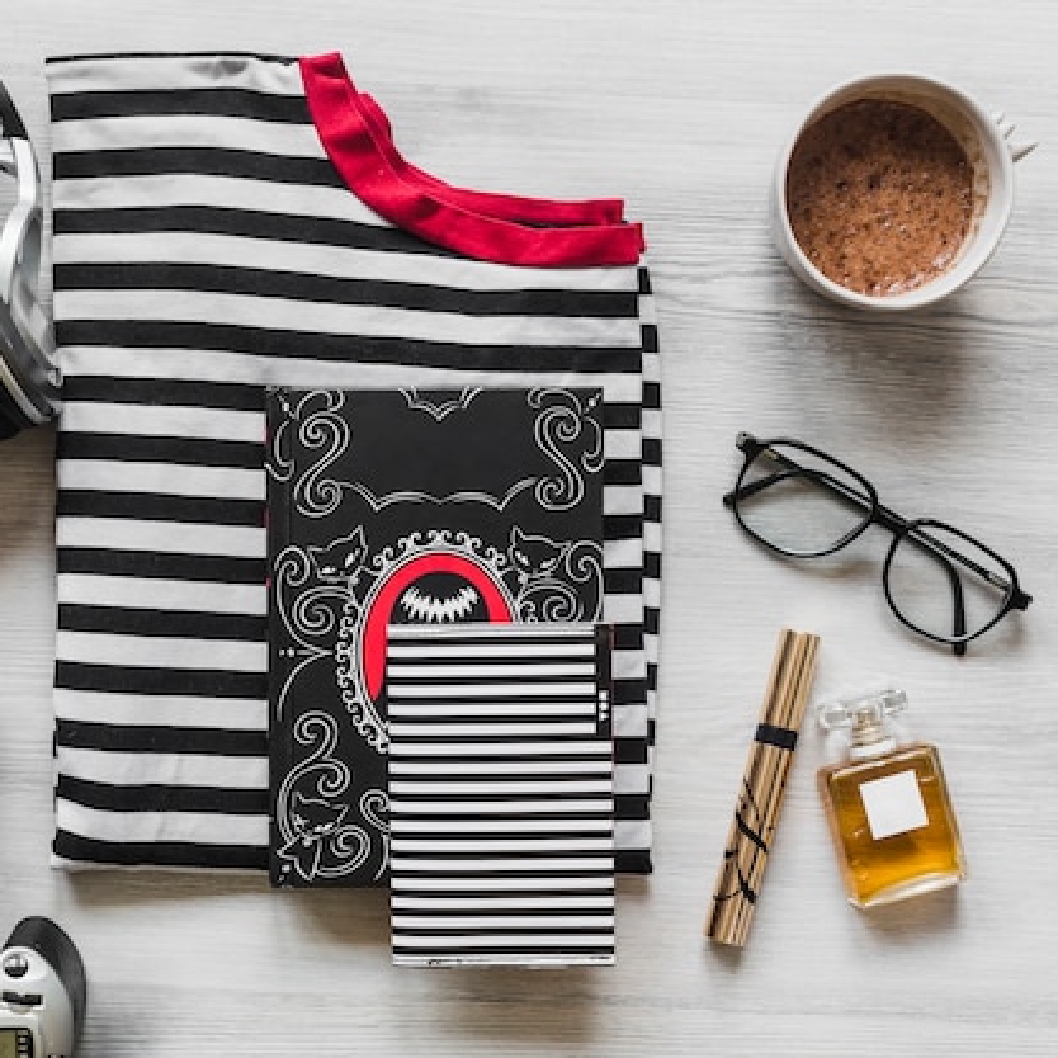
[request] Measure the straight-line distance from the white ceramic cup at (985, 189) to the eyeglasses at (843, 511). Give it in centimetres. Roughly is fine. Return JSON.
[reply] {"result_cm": 14}
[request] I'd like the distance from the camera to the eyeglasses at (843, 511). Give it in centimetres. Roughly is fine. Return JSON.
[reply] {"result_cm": 88}
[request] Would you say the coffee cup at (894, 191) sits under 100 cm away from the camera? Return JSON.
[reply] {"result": true}
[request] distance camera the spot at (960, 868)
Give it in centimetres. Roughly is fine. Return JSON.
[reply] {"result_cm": 87}
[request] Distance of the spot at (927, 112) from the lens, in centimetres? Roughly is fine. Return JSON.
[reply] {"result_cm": 85}
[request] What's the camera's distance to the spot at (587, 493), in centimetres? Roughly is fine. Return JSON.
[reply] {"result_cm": 85}
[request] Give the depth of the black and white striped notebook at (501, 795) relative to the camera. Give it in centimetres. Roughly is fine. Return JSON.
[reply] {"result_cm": 84}
